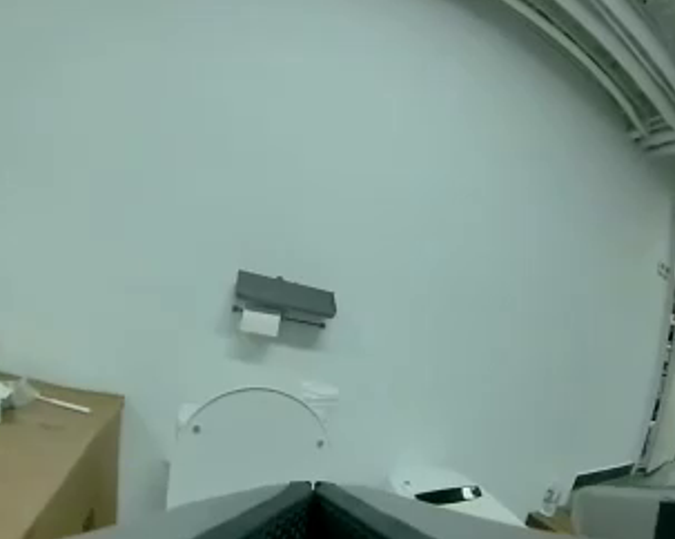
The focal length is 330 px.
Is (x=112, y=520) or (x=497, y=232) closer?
(x=112, y=520)

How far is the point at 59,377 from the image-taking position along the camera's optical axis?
745mm

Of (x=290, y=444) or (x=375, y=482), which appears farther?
(x=375, y=482)

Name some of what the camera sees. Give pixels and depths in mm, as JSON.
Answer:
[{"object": "raised seat", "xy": [246, 437], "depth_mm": 649}]

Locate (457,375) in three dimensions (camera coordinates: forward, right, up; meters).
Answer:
(1.199, 0.459, -0.390)

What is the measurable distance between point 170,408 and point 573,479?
2084mm

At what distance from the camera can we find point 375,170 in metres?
1.113

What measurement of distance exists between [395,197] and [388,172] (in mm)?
86

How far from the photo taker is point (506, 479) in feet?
4.228

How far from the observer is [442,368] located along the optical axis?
1175 millimetres

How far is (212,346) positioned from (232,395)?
0.296m

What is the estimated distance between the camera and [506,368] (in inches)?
50.79

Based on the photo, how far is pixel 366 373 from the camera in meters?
1.076

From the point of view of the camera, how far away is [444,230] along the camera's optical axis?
1.198 metres

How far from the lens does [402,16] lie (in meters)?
1.205

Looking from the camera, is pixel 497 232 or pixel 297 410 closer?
pixel 297 410

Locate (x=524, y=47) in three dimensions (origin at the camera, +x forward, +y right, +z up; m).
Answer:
(1.472, 0.944, 1.129)

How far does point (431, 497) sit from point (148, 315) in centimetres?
101.5
